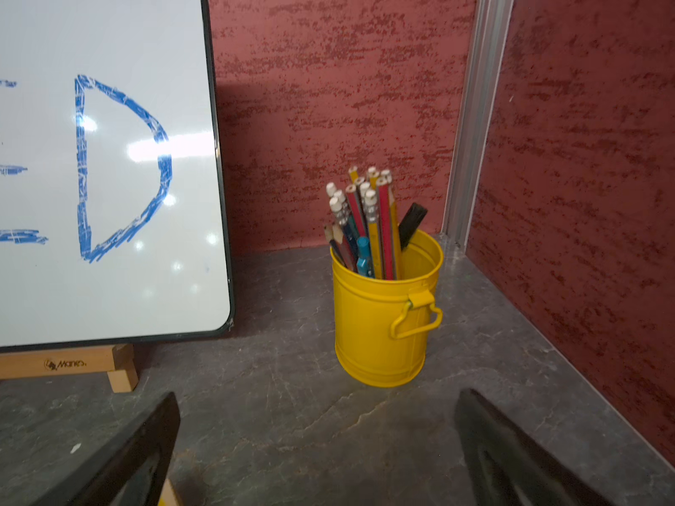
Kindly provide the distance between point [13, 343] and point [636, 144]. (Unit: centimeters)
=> 58.2 cm
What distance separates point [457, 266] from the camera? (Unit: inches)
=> Its depth is about 16.7 in.
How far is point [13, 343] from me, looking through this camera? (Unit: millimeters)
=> Roughly 243 mm from the viewpoint.
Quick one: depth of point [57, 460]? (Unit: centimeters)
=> About 21.6 cm.
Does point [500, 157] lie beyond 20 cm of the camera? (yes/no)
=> yes
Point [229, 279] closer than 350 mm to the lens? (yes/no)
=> yes
